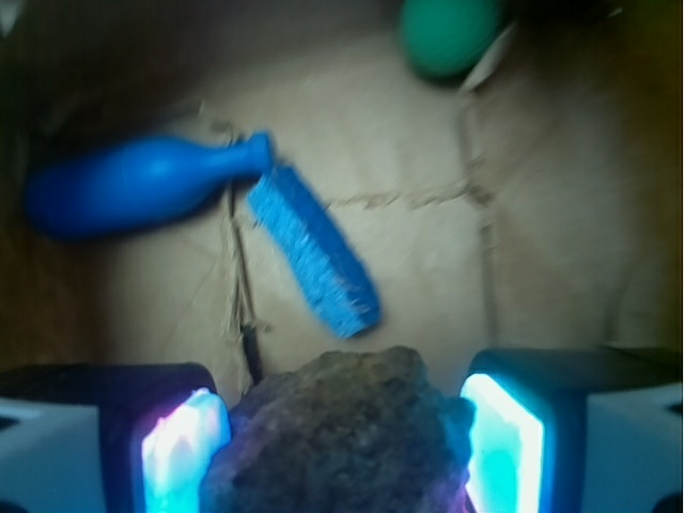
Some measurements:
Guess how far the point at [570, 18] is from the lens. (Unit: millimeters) 132
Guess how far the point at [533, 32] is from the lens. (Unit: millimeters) 141
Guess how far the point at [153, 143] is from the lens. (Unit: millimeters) 138
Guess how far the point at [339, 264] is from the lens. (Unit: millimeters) 131
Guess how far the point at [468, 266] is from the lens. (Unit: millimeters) 150
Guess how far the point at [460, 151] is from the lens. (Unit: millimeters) 151
